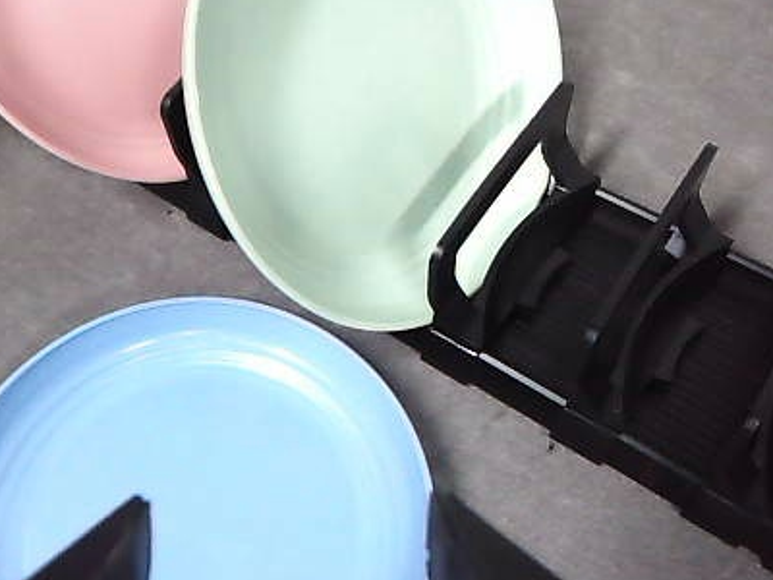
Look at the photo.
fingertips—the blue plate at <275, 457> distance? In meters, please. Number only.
0.250
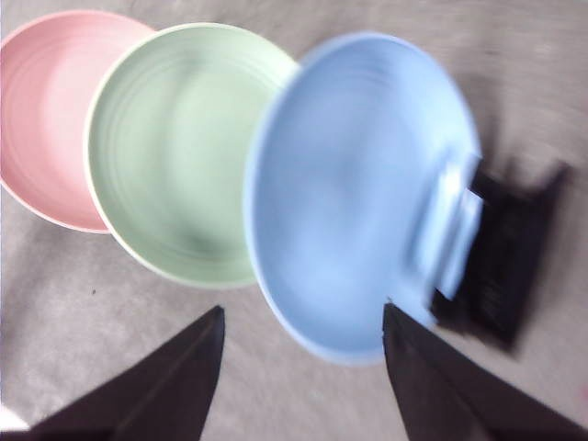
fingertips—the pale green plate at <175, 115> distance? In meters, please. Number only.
0.245
